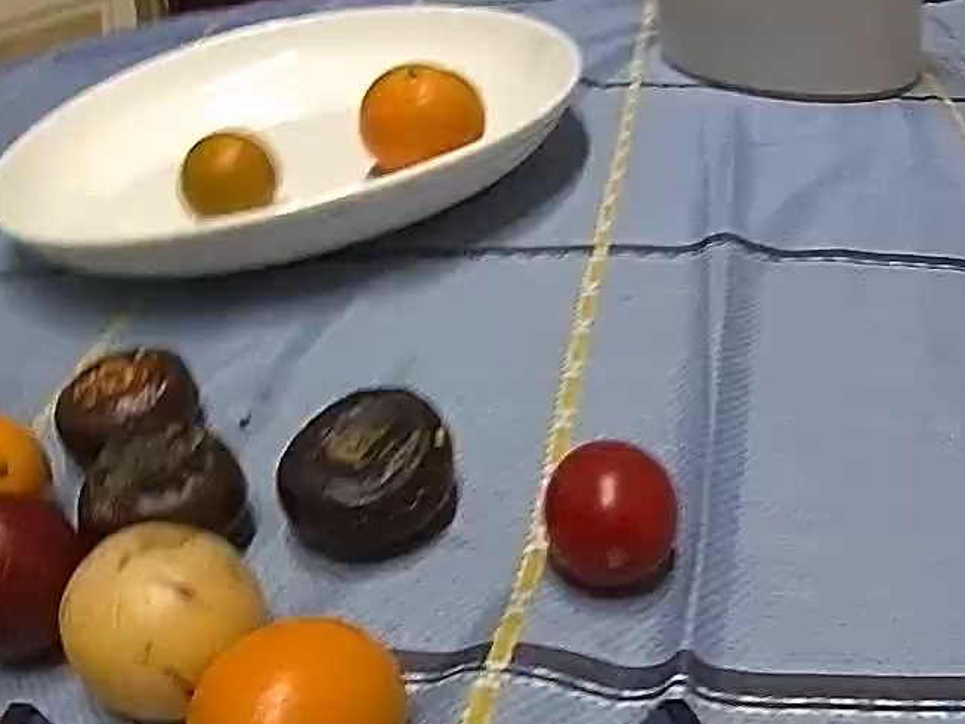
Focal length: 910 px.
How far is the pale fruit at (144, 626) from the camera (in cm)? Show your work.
True size ~ 4.0 cm
Edges: (90, 694), (217, 537)
Size in the image = sqrt((217 - 90)**2 + (694 - 537)**2) = 202 px
Distance from the camera = focal length * true size / size in the image = 910 * 4.0 / 202 = 18.0 cm
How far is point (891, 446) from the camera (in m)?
0.19
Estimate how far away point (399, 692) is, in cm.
15.7
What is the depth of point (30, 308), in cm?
33.3
